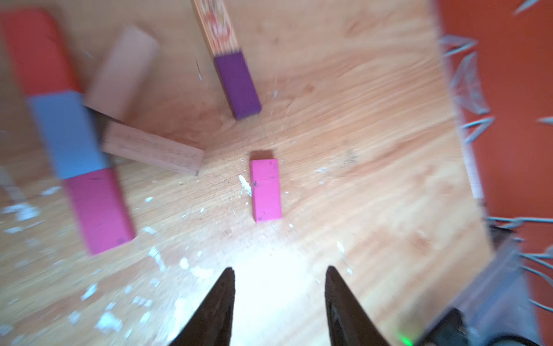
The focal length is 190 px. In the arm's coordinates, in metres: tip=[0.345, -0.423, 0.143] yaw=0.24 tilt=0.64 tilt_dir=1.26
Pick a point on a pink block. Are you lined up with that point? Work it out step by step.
Pink block: at (265, 191)
Spot straight below the gripper: (238, 224)
Gap right in the image ≈ 0.027 m
Gap up in the image ≈ 0.034 m
Image right, in the arm's axes = (cos(yaw), sin(yaw)) = (cos(0.24), sin(0.24)) = (0.971, 0.238)
Image up, in the arm's axes = (-sin(yaw), cos(yaw)) = (-0.238, 0.971)
Move = gap right × image right + gap up × image up = 0.027 × (0.971, 0.238) + 0.034 × (-0.238, 0.971) = (0.018, 0.039) m
Target = tip + move = (0.345, -0.423) + (0.018, 0.039) = (0.363, -0.384) m
Length of the move = √(0.018² + 0.039²) = 0.043 m
Lined up (within 0.02 m)? 0.043 ≥ 0.02, so no
